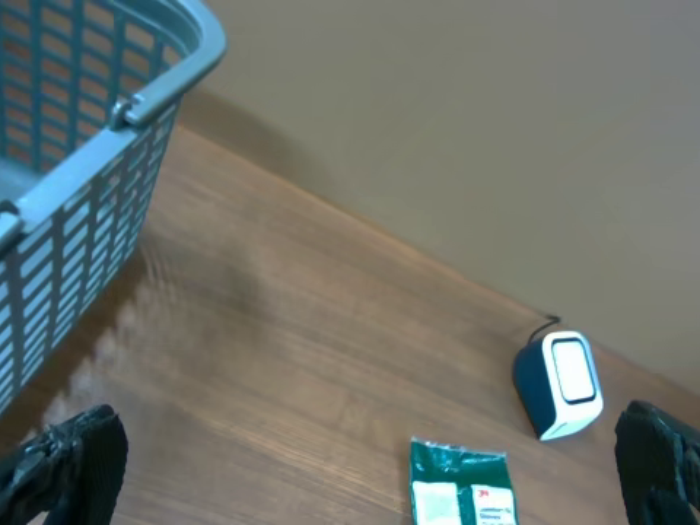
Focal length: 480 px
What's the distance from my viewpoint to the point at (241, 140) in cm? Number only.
70.2
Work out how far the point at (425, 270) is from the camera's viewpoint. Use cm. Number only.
72.6
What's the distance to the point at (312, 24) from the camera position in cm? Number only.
56.1
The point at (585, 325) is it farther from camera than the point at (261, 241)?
yep
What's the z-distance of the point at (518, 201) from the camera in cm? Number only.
64.3
